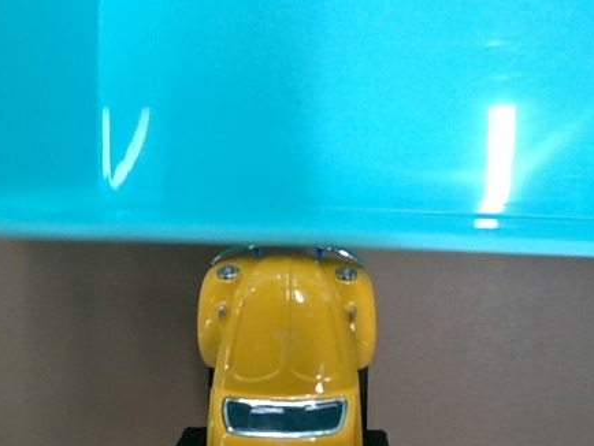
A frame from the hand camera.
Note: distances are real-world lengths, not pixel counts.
What is the distance between point 460,88 and point 28,334, measured point to point? Answer: 8.8 inches
Compute the depth of point 211,345 in camera coordinates. Answer: 5.6 inches
Estimate the distance between the camera and point 326,80. Answer: 8.9 inches
Say the depth of point 460,88. Answer: 8.7 inches
